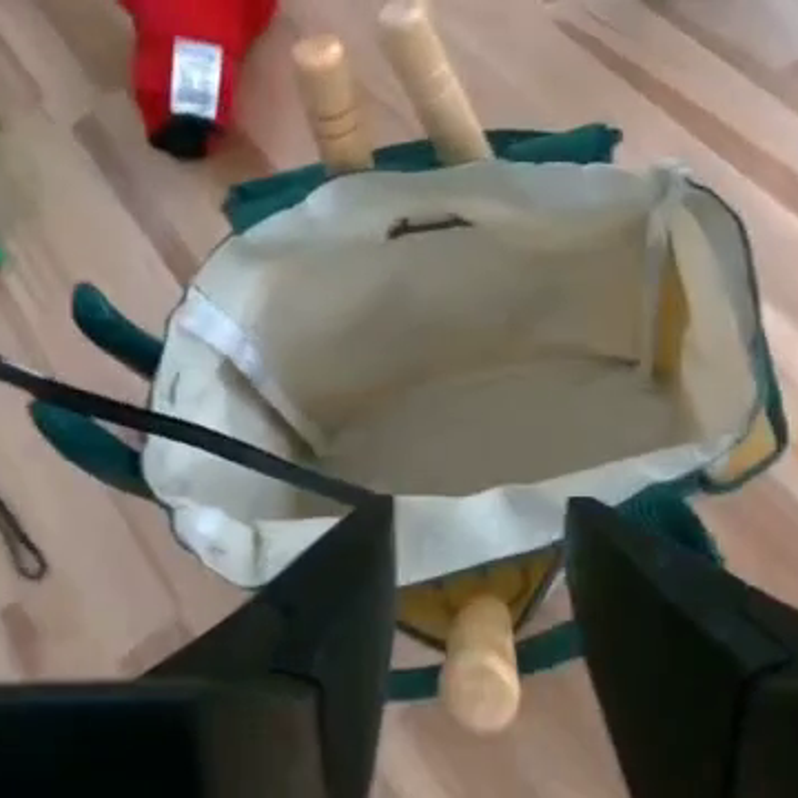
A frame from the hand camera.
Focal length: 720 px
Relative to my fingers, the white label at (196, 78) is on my left.
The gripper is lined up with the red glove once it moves 14.1 cm left and 10.8 cm up.
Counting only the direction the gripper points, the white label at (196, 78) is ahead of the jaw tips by 34.1 cm.
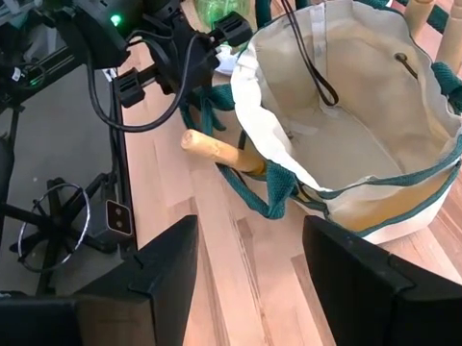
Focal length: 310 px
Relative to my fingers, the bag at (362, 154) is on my right.
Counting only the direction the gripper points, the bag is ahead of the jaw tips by 23.5 cm.
